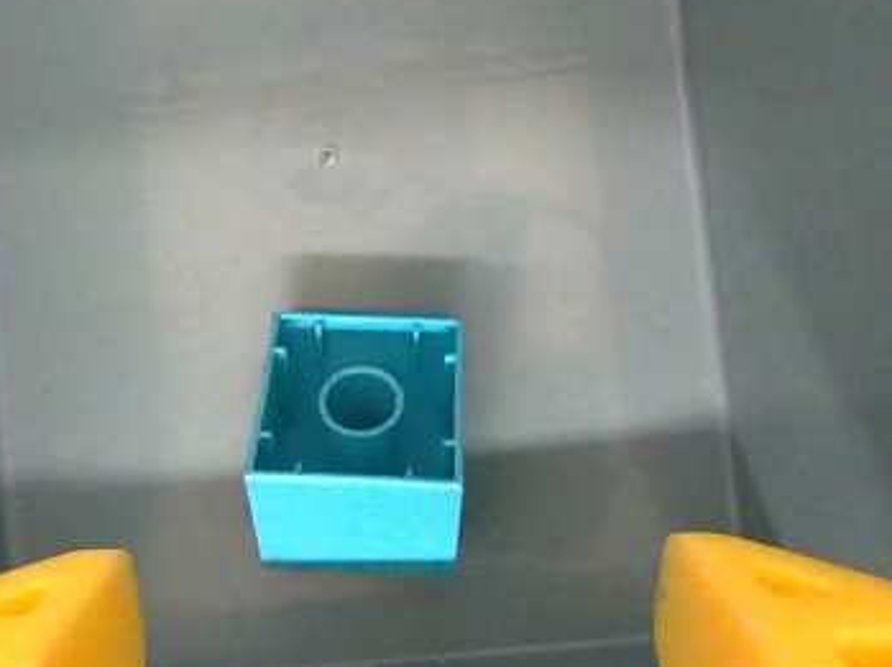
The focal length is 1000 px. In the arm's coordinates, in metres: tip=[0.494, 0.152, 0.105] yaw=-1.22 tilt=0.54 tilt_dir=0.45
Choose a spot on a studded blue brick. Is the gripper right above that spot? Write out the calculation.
Studded blue brick: pixel (351, 476)
Spot straight below the gripper: (417, 491)
Offset right in the image: about -0.010 m
Offset up in the image: about 0.002 m
Image right, in the arm's axes = (cos(yaw), sin(yaw)) = (cos(-1.22), sin(-1.22)) = (0.344, -0.939)
Image up, in the arm's axes = (-sin(yaw), cos(yaw)) = (0.939, 0.344)
Move = offset right * image right + offset up * image up = -0.010 * (0.344, -0.939) + 0.002 * (0.939, 0.344) = (-0.002, 0.010) m
Goal = tip + move = (0.494, 0.152) + (-0.002, 0.010) = (0.492, 0.162) m
Distance to move = sqrt((-0.002)^2 + 0.010^2) = 0.010 m
Lined up (within 0.02 m)? 0.010 < 0.02, so yes
